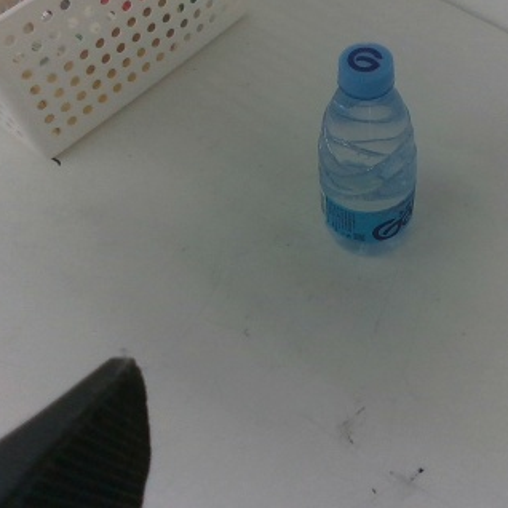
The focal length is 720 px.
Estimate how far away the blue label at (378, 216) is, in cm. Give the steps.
True span ≈ 6.1 cm
Edges: (327, 219), (411, 215)
Span in pixels = √((411 - 327)² + (219 - 215)²) = 84 px
Distance from the camera = focal length · true span / span in pixels = 720 · 6.1 / 84 = 52.3 cm
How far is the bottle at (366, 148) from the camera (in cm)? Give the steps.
True span ≈ 6.3 cm
Edges: (318, 148), (416, 148)
Span in pixels = 416 - 318 = 98 px
Distance from the camera = focal length · true span / span in pixels = 720 · 6.3 / 98 = 46.3 cm
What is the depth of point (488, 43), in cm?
65.3
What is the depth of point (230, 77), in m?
0.640
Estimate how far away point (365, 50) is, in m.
0.406
